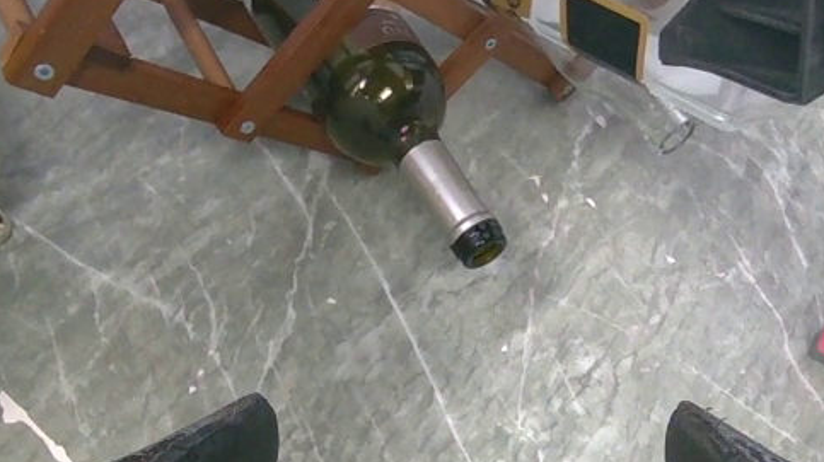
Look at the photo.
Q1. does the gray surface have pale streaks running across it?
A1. Yes, whitish vein-like lines run across the gray surface.

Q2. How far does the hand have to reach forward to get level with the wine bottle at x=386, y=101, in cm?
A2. 26.1 cm

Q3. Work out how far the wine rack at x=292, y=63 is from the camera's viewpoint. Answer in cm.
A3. 37.0 cm

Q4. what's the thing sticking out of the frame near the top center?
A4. It's a dark green glass bottle with a silver-colored neck.

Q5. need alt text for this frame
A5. Wrist camera view of a green bottle in a brown wooden rack on a gray marbled surface, with clear glassware at the upper right.

